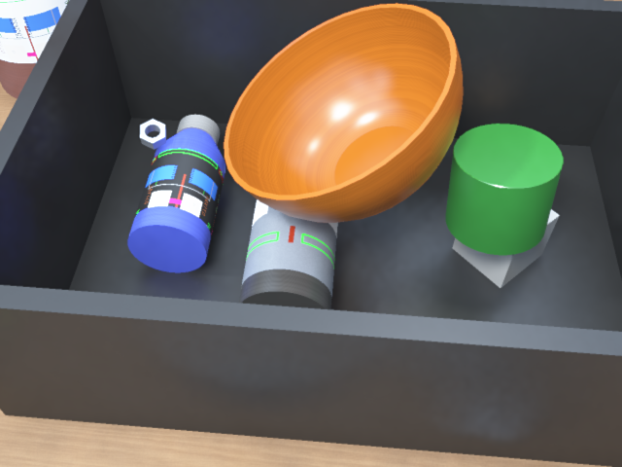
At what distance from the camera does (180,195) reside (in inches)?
16.84

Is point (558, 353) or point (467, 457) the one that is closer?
point (558, 353)

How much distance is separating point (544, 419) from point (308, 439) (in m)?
0.126

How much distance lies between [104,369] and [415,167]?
18.1cm

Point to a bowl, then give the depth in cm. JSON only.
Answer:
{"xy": [349, 115], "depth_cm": 44.3}

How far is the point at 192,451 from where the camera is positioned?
38.0 centimetres

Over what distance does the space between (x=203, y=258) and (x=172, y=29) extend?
0.164m

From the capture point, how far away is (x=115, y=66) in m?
0.498

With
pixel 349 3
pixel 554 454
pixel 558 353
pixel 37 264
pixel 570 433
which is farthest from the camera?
pixel 349 3

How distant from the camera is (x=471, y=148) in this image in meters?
0.390

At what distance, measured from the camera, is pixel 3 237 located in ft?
1.156

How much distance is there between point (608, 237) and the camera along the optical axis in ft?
1.543

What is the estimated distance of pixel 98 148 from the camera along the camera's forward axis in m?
0.477

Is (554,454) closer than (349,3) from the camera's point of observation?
Yes

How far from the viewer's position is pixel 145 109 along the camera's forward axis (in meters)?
0.535

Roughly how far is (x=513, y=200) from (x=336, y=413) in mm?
146

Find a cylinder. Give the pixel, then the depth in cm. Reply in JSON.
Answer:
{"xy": [501, 188], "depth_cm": 36.5}

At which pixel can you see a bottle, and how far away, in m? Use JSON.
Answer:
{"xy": [180, 198], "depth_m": 0.426}

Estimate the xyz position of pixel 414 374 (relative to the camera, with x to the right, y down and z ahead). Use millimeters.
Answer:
(47, 64, 311)

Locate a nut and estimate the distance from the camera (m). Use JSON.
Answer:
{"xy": [153, 126], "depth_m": 0.459}

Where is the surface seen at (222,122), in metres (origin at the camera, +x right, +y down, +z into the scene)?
(-0.070, -0.087, 0.538)
